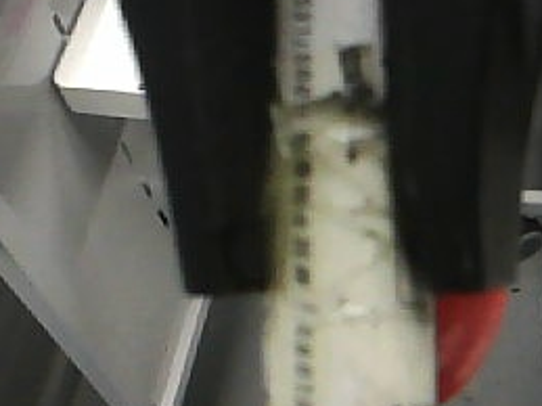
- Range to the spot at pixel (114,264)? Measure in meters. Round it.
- 0.72 m
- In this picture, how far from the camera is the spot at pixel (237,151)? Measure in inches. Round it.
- 4 in
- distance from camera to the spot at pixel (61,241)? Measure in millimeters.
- 641 mm
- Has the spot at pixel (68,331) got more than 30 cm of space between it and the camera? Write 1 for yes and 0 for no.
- 1
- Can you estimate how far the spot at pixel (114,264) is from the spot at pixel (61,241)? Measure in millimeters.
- 81 mm
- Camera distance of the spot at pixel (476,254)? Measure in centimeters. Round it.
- 9 cm
